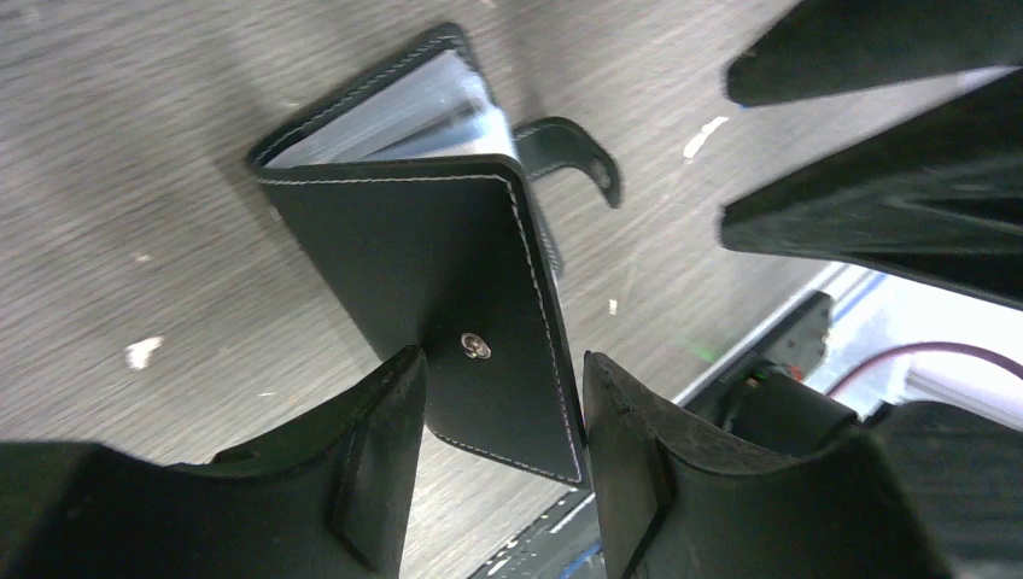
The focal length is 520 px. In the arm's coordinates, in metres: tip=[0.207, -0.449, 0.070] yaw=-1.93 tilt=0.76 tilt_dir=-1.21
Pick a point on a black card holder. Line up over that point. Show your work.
Black card holder: pixel (420, 234)
Going straight down, the gripper lands at: (502, 355)
Gap right in the picture: about -0.027 m
Gap up in the picture: about 0.042 m
Picture right, in the arm's axes = (cos(yaw), sin(yaw)) = (cos(-1.93), sin(-1.93)) = (-0.352, -0.936)
Picture up, in the arm's axes = (-sin(yaw), cos(yaw)) = (0.936, -0.352)
Move = gap right * picture right + gap up * picture up = -0.027 * (-0.352, -0.936) + 0.042 * (0.936, -0.352) = (0.049, 0.010) m
Target = tip + move = (0.207, -0.449) + (0.049, 0.010) = (0.256, -0.439) m
Length of the move = sqrt(0.049^2 + 0.010^2) = 0.050 m
Lined up before moving (within 0.02 m)? 0.050 >= 0.02, so no
